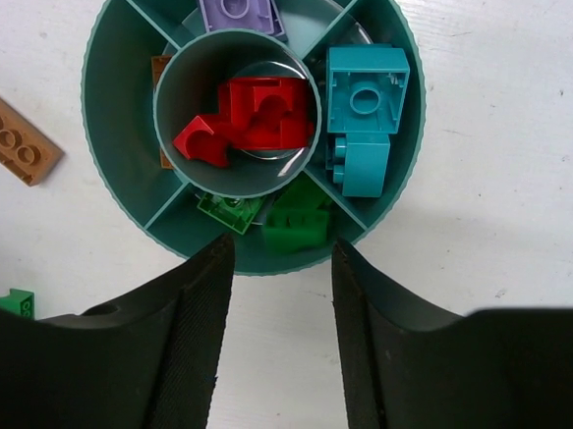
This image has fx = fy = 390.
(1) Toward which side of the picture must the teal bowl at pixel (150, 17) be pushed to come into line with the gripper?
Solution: right
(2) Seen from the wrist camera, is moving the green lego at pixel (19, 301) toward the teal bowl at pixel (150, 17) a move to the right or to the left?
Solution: right
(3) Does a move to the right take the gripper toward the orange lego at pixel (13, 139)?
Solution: no
